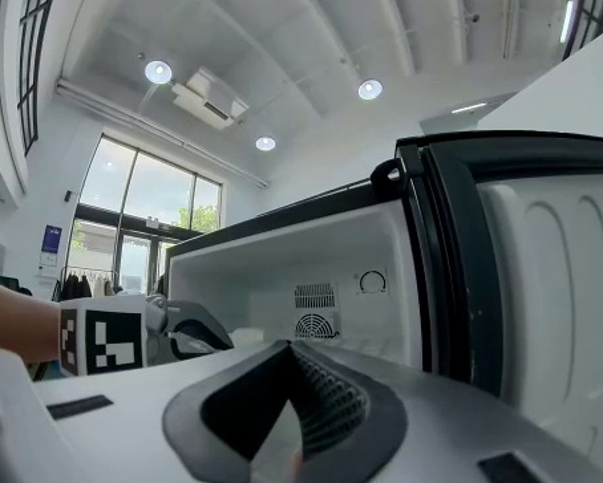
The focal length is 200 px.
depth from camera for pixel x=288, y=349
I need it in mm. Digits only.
97
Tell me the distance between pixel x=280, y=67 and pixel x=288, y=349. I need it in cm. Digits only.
523.4
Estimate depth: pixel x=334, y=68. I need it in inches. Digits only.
145.8
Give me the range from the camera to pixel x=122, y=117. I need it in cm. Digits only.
290.7
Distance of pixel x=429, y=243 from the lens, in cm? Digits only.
10.8
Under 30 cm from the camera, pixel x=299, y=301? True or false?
False
